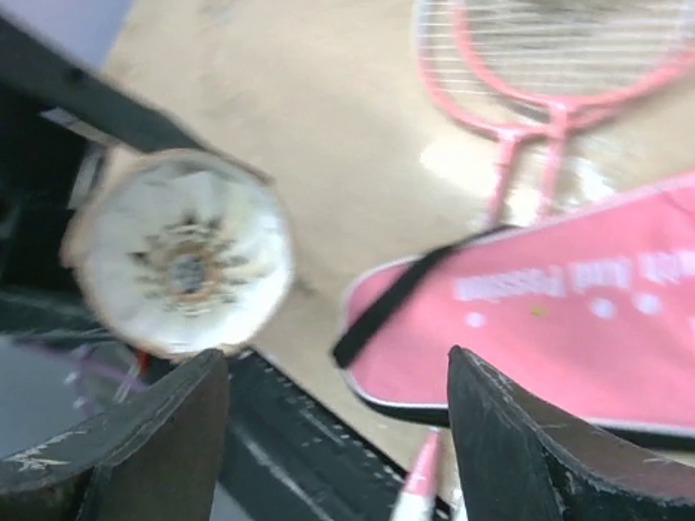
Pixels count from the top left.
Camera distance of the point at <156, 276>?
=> about 19.9 cm
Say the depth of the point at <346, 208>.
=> about 49.2 cm
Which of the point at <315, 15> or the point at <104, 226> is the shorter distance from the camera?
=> the point at <104, 226>
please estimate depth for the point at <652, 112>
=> about 39.1 cm
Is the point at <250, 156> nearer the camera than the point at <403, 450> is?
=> no
